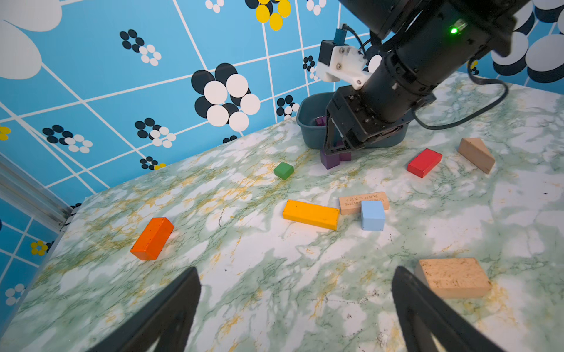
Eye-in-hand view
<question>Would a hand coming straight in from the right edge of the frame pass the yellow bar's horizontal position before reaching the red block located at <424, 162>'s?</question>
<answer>no</answer>
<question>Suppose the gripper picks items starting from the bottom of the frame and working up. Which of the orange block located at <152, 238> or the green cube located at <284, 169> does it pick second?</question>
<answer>the green cube</answer>
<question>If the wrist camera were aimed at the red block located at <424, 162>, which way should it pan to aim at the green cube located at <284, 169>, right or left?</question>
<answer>left</answer>
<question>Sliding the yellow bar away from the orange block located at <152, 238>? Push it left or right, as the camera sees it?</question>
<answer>right</answer>
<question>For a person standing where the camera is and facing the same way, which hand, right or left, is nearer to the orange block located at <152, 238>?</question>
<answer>left</answer>
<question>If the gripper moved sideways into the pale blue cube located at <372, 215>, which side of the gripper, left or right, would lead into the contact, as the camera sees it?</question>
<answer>right</answer>
